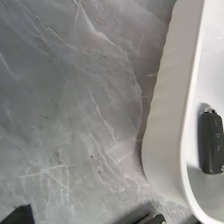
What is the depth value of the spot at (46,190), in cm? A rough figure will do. 18 cm
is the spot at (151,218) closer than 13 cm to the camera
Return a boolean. false
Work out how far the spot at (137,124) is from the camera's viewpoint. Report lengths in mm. 219 mm
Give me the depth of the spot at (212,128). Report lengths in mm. 240 mm
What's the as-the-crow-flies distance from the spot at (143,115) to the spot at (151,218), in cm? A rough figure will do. 9 cm
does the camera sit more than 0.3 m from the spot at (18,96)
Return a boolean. false
